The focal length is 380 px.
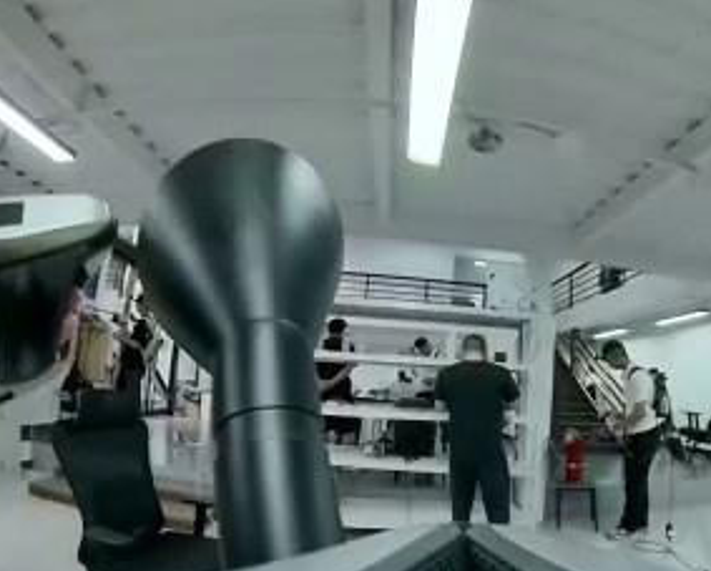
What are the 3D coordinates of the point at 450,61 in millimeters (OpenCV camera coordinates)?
(348, -942, 1469)

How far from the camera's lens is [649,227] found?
3030 millimetres

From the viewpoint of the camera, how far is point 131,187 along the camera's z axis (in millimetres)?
3806

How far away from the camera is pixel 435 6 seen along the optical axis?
1.234 m

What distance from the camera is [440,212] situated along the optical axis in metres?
3.678

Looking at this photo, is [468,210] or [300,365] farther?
[468,210]

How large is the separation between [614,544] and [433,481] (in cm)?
188.8

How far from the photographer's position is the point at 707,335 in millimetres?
4104

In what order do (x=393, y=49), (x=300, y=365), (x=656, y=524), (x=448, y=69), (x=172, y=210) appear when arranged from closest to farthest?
(x=300, y=365)
(x=172, y=210)
(x=448, y=69)
(x=393, y=49)
(x=656, y=524)

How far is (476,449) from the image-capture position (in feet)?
7.629

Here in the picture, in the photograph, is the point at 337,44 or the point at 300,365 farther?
the point at 337,44

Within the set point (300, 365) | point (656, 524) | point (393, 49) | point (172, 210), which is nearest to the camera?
point (300, 365)

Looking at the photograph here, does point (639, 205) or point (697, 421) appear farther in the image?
point (697, 421)

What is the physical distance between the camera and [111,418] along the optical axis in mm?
1677

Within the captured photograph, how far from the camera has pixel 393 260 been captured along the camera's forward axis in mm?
7769

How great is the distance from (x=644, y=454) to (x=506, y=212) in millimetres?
2532

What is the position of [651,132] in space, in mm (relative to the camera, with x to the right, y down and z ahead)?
(1821, -1076, 1921)

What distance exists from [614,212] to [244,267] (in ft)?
11.121

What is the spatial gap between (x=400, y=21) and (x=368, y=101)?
490 millimetres

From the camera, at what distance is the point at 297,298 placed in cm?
19.6

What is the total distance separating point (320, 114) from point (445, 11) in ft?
4.693

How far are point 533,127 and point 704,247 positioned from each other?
296.3 centimetres

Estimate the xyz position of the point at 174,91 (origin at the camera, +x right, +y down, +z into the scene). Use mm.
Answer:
(-1225, -1266, 2450)
